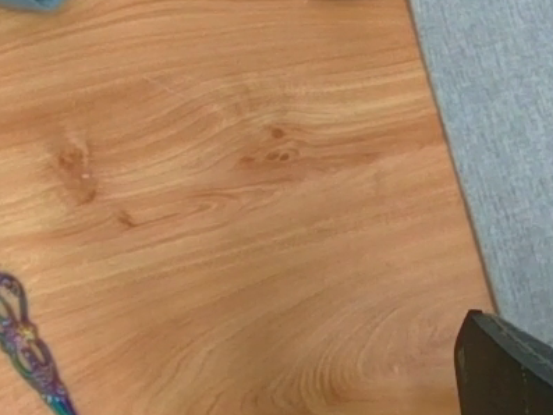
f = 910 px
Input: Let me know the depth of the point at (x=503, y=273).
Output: Around 41.1 centimeters.
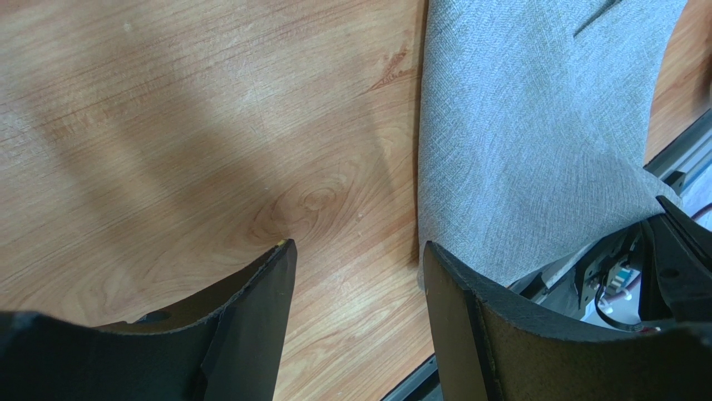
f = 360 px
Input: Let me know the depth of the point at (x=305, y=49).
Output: Around 13.0 centimeters.
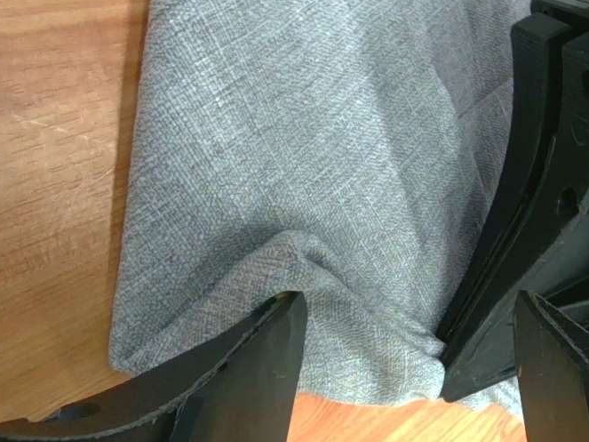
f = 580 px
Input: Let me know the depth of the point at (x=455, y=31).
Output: Around 18.5 centimeters.
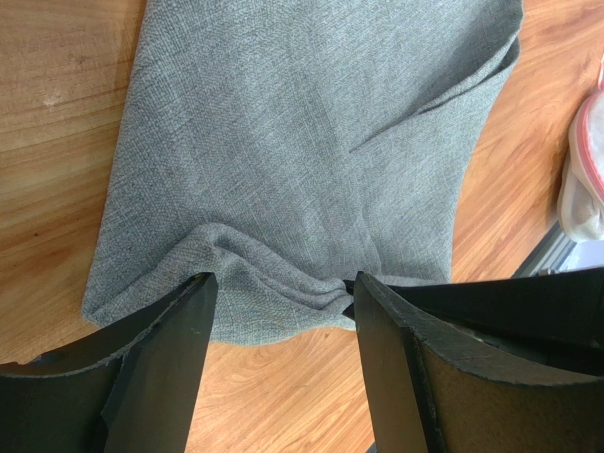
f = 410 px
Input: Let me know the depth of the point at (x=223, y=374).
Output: Around 18.2 centimeters.
